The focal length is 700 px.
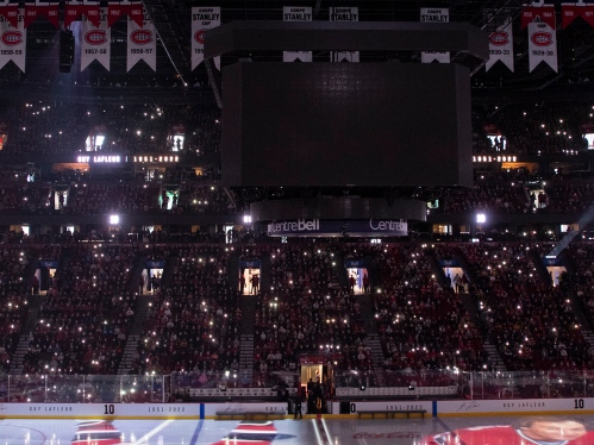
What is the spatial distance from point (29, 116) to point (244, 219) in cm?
1604

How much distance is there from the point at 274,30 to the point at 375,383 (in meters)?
17.5

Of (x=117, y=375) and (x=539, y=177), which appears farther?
(x=539, y=177)

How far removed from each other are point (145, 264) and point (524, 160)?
24497 mm

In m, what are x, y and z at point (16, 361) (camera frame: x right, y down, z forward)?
(-13.43, 6.66, 33.59)

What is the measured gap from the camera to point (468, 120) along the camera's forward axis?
59.8 feet

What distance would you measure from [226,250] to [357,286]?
312 inches

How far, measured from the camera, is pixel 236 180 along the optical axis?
17317 millimetres

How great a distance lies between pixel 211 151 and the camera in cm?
4428

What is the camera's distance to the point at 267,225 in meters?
21.4

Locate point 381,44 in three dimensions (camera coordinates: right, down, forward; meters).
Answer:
(2.02, -4.23, 16.96)

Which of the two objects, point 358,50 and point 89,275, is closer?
point 358,50

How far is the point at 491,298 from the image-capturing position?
37139 millimetres

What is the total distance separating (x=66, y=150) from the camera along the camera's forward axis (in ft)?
145

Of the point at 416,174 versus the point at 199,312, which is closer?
the point at 416,174

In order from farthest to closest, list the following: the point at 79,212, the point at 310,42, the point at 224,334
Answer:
1. the point at 79,212
2. the point at 224,334
3. the point at 310,42

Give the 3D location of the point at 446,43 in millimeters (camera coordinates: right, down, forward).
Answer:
(3607, -4283, 17056)

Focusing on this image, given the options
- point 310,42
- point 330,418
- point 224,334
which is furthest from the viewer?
point 224,334

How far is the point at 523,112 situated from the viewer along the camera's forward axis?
48259mm

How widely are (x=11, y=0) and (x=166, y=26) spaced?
4.31 metres

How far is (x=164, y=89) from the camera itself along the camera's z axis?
4338cm

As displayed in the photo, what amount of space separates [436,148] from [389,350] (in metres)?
17.9

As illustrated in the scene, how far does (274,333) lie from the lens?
34.1m
